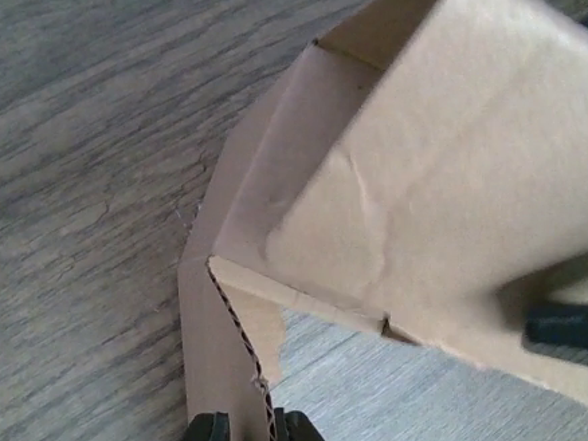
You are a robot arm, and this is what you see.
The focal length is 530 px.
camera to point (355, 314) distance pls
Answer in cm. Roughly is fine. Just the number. 11
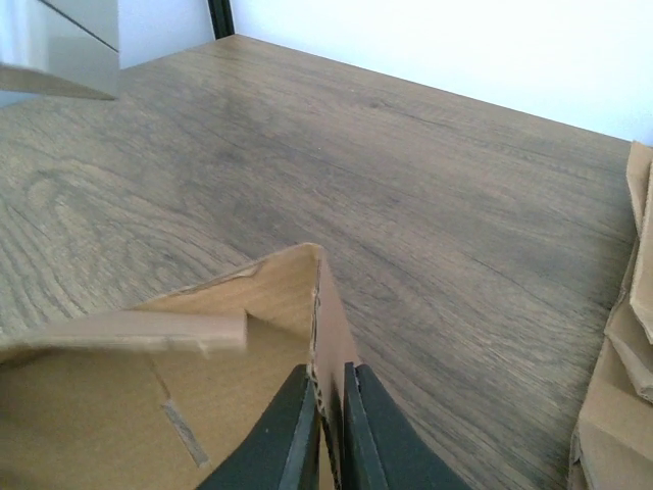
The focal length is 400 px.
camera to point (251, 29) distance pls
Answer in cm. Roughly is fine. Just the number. 73
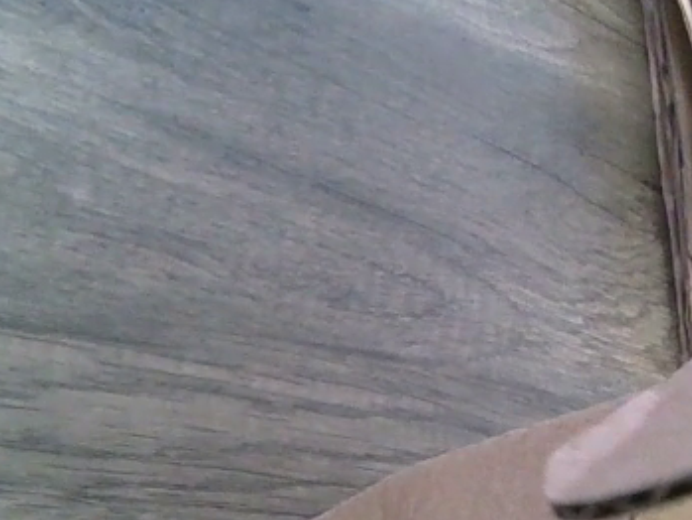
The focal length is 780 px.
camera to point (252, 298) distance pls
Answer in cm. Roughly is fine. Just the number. 22
